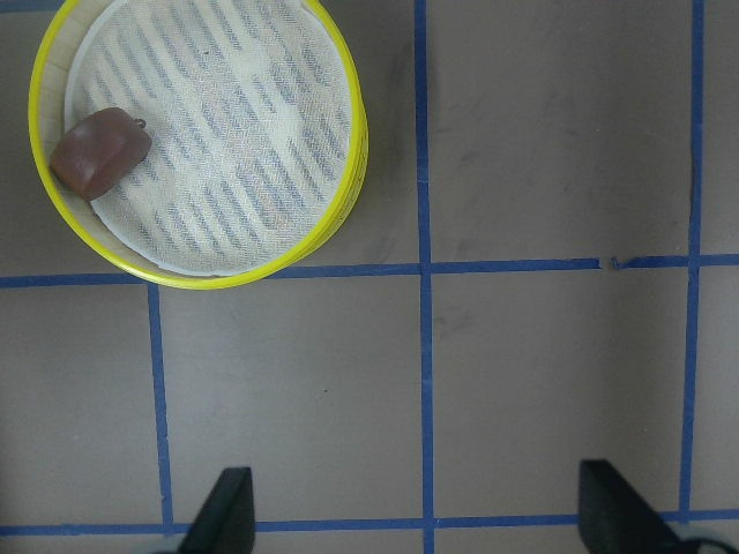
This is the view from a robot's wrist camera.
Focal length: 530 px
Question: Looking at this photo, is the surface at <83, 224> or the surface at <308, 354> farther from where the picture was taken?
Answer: The surface at <308, 354>

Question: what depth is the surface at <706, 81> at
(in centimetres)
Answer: 45.6 centimeters

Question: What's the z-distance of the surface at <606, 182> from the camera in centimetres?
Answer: 46.6 centimeters

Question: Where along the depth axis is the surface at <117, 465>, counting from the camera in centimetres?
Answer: 49.7 centimeters

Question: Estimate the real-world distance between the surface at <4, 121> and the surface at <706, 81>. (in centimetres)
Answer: 61.0 centimeters

